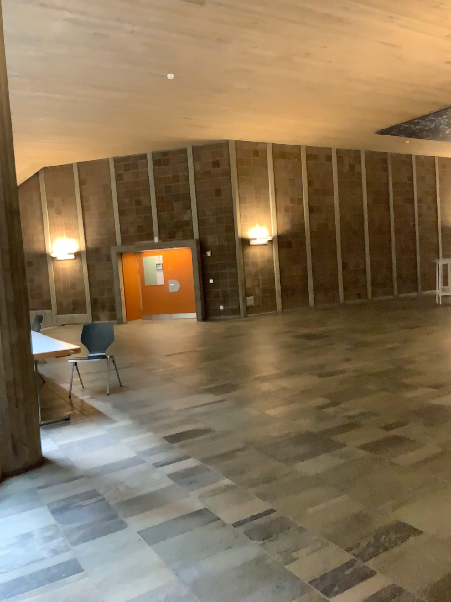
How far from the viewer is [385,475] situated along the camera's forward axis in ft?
10.8

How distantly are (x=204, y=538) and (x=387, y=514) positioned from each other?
1.02 meters

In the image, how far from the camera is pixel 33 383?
3.84 meters

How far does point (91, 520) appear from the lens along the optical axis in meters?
2.95

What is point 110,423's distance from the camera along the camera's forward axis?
15.6 ft

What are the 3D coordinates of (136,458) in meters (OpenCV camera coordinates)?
(-0.69, 1.22, 3.85)

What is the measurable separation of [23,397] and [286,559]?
7.53ft

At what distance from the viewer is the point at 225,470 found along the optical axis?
11.6 ft

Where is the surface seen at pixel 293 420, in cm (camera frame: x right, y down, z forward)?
(60, 108, 448)

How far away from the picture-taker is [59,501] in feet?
10.6

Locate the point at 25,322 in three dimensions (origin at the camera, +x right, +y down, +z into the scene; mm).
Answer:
(-1533, 175, 3852)

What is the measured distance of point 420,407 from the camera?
184 inches

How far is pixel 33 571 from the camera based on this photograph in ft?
8.20

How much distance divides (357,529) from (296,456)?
105 centimetres

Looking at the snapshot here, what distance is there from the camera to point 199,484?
3.34 metres
